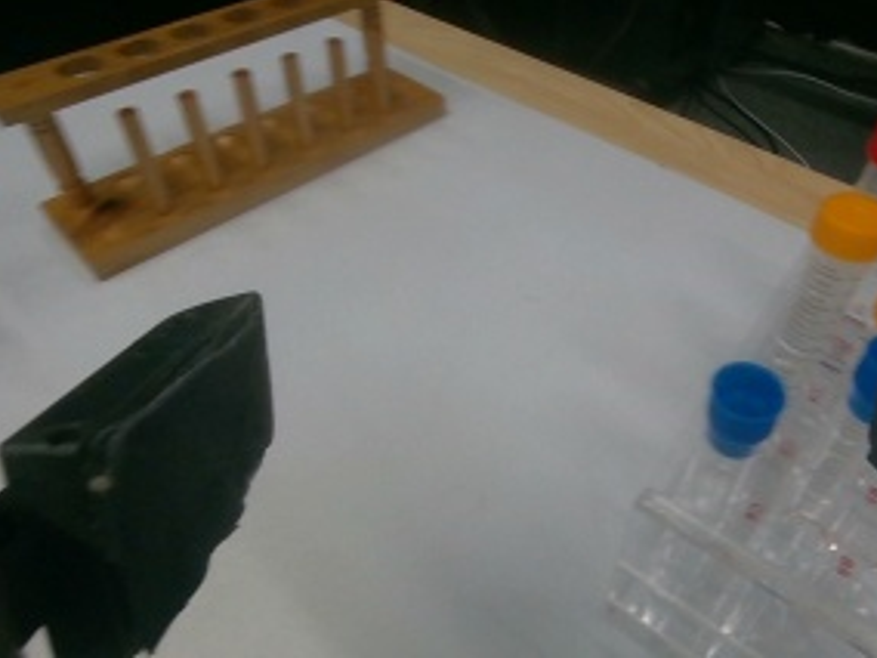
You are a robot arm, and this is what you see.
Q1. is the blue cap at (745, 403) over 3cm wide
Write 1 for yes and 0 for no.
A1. 0

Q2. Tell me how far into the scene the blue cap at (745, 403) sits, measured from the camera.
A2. 158mm

